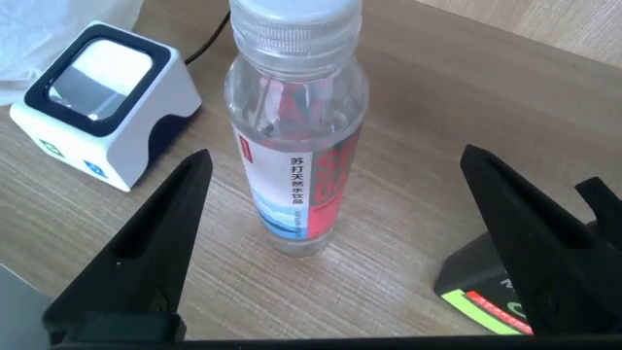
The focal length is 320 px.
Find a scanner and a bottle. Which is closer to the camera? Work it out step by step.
Scanner: pixel (103, 102), depth ≈ 24.9 cm
Bottle: pixel (296, 126), depth ≈ 11.9 cm
Comparison: 11.9 < 24.9
Closer: bottle
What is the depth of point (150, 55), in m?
0.28
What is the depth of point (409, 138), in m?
0.31
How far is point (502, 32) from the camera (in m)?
0.39
